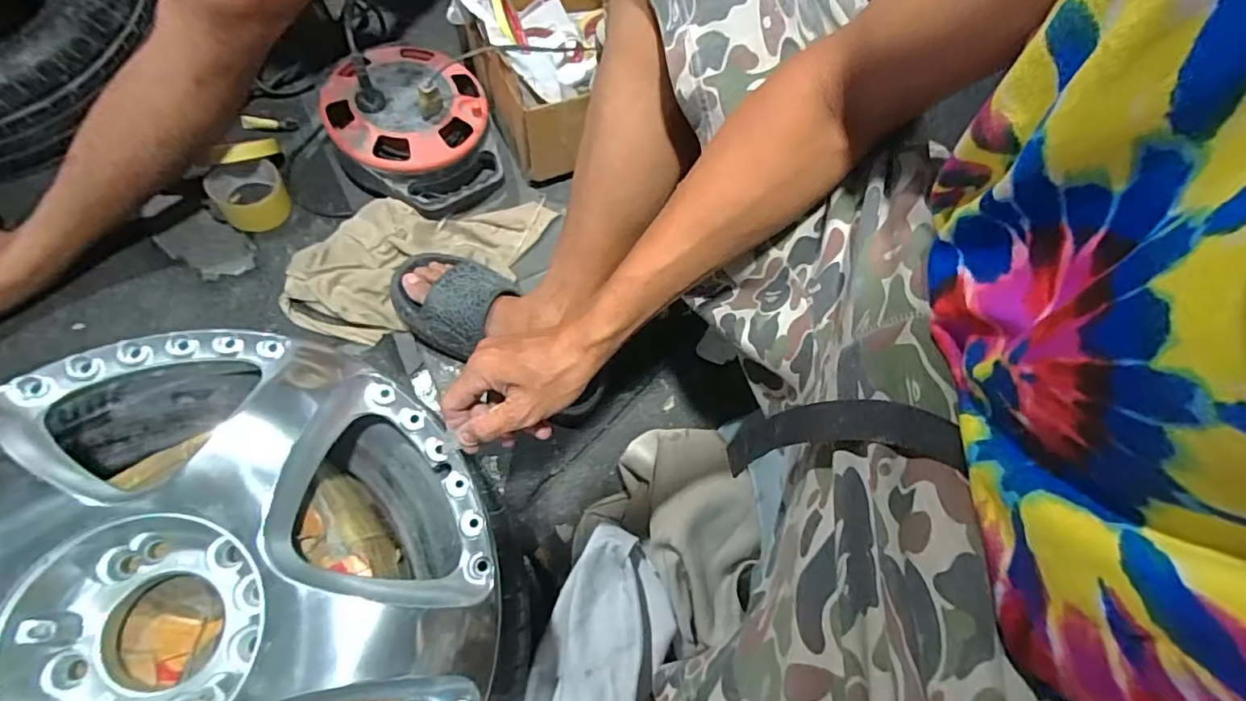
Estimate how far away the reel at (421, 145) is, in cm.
75.9
